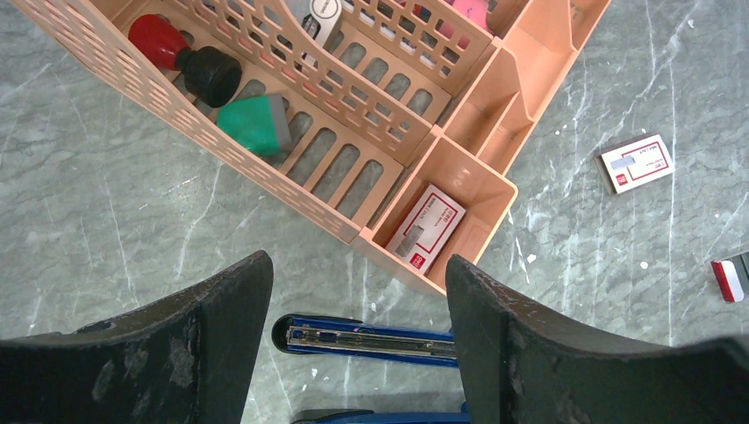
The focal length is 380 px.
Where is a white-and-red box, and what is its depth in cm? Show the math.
Pixel: (427, 227)
Opposite edges: (407, 216), (445, 242)
Apparent size = √((445 − 407)² + (242 − 216)²) = 46 px
Actual size ≈ 3.7 cm
Depth = focal length × actual size / apparent size = 380 × 3.7 / 46 = 30.6 cm
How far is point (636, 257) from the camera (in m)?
0.348
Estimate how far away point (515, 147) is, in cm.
30.7
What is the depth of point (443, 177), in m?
0.295
